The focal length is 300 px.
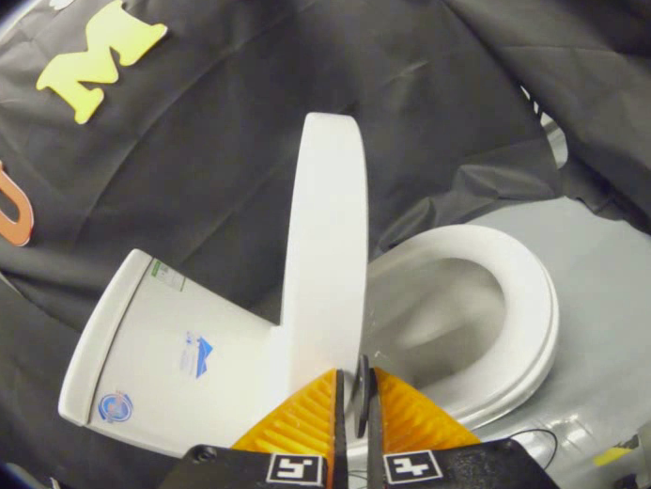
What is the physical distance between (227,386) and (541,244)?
830mm

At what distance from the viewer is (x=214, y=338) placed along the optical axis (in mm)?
489

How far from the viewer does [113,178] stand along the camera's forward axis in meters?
0.770

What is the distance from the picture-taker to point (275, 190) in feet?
3.220

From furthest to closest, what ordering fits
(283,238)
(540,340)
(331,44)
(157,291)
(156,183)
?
(283,238) > (156,183) > (331,44) > (157,291) > (540,340)

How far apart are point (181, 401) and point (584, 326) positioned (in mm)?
760

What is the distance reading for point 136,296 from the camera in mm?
419

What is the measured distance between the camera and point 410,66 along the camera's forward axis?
0.740 metres

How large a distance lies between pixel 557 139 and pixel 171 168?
1.488 m

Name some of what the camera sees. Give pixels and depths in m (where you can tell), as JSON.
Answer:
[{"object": "seat ring", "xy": [509, 313]}, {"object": "thin dark cable", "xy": [556, 446]}, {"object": "white tank", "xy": [167, 351], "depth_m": 0.396}]

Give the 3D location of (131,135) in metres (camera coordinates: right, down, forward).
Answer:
(-0.600, -0.378, 0.718)

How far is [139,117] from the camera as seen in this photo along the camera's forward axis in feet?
2.273

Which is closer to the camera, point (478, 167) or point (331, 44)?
point (331, 44)

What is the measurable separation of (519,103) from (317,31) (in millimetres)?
712

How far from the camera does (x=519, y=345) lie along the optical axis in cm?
26.3

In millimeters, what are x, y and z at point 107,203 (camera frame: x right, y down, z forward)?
(-737, -161, 808)

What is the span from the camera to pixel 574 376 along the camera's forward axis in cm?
37.6
